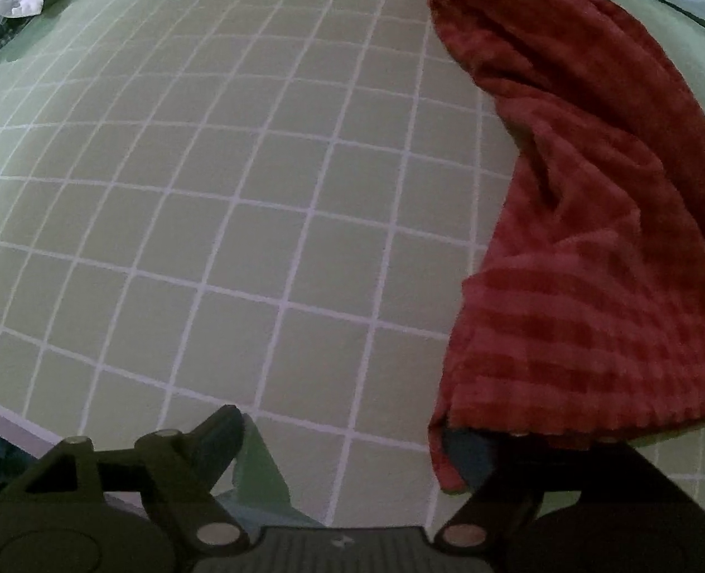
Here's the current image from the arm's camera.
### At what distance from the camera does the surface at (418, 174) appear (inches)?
The camera depth at the surface at (418, 174) is 7.8 in.

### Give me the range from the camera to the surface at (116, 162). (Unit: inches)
From where the picture was taken, the surface at (116, 162) is about 7.8 in away.

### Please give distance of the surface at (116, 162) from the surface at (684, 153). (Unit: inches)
The surface at (684, 153) lies at a distance from the surface at (116, 162) of about 12.1 in.

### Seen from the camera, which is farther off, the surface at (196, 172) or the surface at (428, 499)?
Comparing how far the surface at (196, 172) and the surface at (428, 499) are from the camera, the farther is the surface at (196, 172).

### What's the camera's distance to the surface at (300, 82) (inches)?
The depth of the surface at (300, 82) is 8.8 in.

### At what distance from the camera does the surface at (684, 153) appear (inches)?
Measured from the camera, the surface at (684, 153) is 6.0 in away.

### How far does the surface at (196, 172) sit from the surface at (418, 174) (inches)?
The surface at (418, 174) and the surface at (196, 172) are 4.5 in apart.

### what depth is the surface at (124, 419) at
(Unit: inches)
Measured from the camera, the surface at (124, 419) is 5.8 in away.

